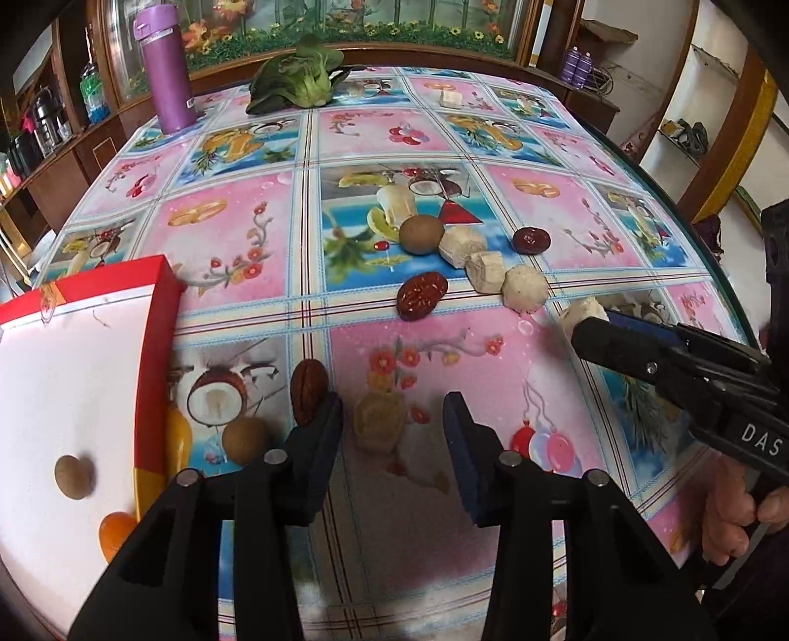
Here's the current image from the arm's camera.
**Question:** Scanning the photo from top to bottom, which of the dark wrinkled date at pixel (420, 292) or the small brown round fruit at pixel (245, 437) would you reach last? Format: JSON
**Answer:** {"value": "the small brown round fruit"}

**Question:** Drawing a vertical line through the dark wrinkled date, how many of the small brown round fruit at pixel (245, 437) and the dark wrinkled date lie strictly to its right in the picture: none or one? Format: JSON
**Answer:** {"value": "none"}

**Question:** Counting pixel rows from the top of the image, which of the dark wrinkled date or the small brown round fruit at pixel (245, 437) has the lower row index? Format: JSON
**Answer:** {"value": "the dark wrinkled date"}

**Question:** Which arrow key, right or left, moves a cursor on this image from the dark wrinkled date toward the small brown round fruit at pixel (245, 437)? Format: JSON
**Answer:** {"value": "left"}

